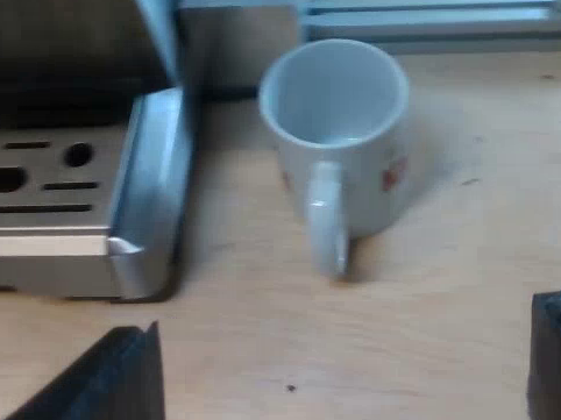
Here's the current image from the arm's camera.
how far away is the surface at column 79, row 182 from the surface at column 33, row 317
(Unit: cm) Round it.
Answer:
About 9 cm.
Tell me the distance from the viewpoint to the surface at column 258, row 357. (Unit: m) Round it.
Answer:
About 0.41 m.
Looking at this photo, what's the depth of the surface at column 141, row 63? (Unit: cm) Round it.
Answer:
About 45 cm.
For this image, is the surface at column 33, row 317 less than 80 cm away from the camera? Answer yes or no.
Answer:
Yes.
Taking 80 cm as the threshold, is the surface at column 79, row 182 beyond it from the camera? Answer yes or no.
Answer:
No.
